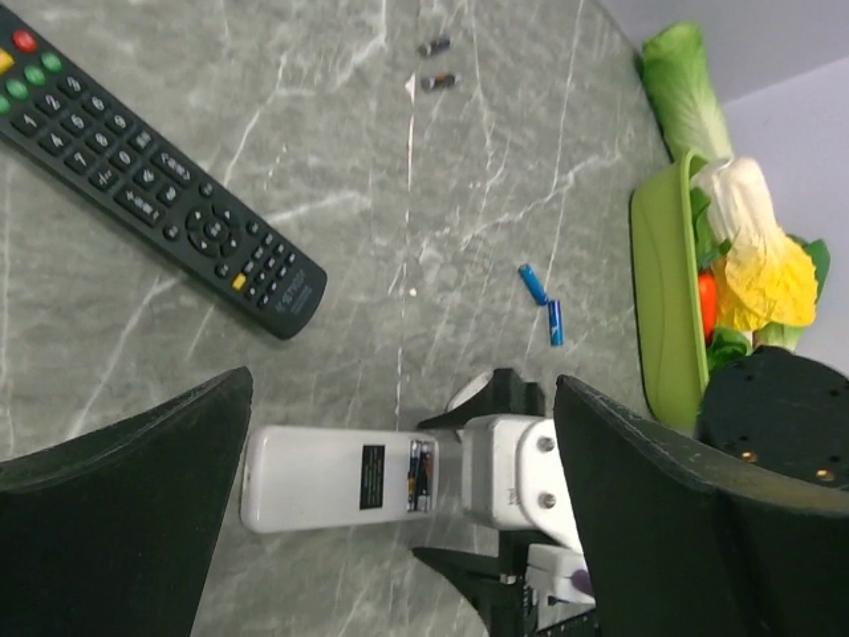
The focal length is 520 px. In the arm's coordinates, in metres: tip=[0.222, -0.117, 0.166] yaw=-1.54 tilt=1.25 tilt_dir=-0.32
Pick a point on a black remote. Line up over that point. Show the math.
Black remote: at (159, 173)
Going straight down, the gripper lands at: (189, 403)
Offset right in the image ≈ -0.034 m
Offset up in the image ≈ 0.104 m
Image right, in the arm's axes = (cos(yaw), sin(yaw)) = (cos(-1.54), sin(-1.54)) = (0.031, -1.000)
Image up, in the arm's axes = (-sin(yaw), cos(yaw)) = (1.000, 0.031)
Move = offset right × image right + offset up × image up = -0.034 × (0.031, -1.000) + 0.104 × (1.000, 0.031) = (0.103, 0.037) m
Goal = tip + move = (0.222, -0.117) + (0.103, 0.037) = (0.325, -0.080) m
Distance to move = √(0.103² + 0.037²) = 0.109 m
Lined up already (within 0.02 m)? 0.109 ≥ 0.02, so no
